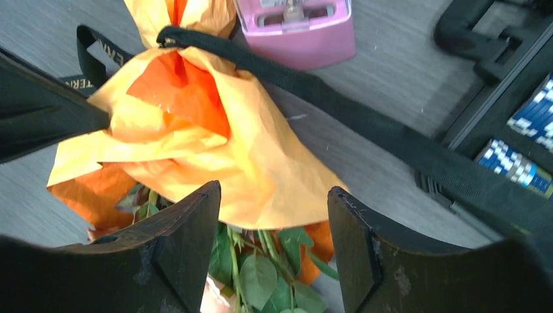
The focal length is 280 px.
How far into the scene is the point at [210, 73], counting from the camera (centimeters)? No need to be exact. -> 21 cm or so.
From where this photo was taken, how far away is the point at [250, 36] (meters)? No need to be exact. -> I'd say 0.21 m.
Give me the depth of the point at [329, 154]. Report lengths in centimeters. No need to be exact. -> I'd say 26 cm.
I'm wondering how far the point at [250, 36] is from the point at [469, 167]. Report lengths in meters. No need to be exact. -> roughly 0.18 m
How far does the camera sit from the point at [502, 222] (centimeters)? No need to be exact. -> It's about 19 cm away.
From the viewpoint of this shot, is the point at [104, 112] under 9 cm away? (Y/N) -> N
